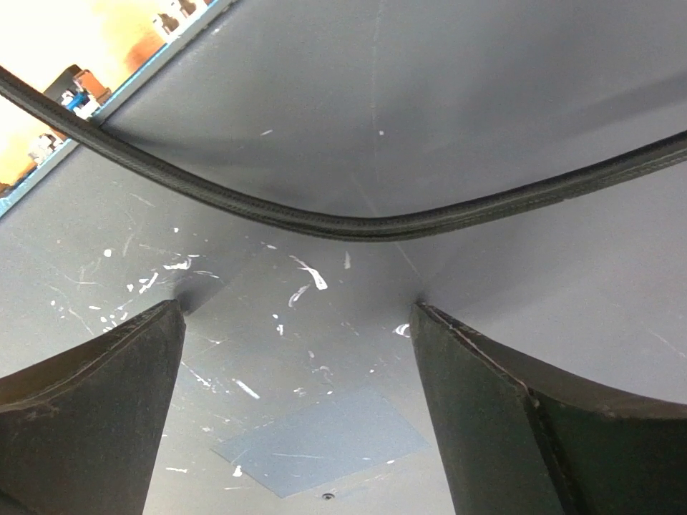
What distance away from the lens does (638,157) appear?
0.122m

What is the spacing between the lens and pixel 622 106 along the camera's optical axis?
0.116 metres

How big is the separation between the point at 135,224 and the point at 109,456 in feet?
0.217

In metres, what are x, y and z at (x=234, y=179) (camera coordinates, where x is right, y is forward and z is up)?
(-0.030, 0.123, 0.021)

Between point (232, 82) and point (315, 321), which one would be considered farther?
point (315, 321)

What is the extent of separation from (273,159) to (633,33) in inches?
3.40

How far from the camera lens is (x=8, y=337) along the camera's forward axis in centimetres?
15.6

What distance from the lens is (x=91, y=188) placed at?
0.404 ft

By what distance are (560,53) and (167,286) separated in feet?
0.409

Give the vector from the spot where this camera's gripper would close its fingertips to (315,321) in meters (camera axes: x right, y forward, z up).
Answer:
(0.004, 0.006, -0.005)

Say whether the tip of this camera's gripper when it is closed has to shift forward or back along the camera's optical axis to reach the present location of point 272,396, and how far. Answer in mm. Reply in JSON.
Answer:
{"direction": "forward", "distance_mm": 29}

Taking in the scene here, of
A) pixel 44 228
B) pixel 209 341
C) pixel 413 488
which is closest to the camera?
pixel 44 228

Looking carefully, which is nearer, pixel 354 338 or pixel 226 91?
pixel 226 91

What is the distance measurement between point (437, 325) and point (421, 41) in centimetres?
7.3

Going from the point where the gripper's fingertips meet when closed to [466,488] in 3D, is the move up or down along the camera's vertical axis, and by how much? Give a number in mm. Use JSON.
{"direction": "down", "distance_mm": 37}

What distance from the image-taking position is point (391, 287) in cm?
14.7

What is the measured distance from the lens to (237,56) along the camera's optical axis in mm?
105

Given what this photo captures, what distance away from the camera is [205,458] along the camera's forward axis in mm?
202

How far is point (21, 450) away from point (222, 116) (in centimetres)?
8.3

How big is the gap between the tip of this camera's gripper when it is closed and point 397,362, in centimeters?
4.3

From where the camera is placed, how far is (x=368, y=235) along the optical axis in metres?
0.133

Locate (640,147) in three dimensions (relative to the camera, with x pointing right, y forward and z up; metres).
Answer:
(0.074, 0.122, 0.028)

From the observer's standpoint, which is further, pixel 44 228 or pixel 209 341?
pixel 209 341

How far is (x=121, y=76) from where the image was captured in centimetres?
11.3

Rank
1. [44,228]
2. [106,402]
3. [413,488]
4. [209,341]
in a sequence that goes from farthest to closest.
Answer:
[413,488], [209,341], [44,228], [106,402]

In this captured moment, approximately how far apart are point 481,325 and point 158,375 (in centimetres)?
10.2

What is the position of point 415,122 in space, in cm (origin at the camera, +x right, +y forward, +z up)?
(1.8, 11.6, 3.3)
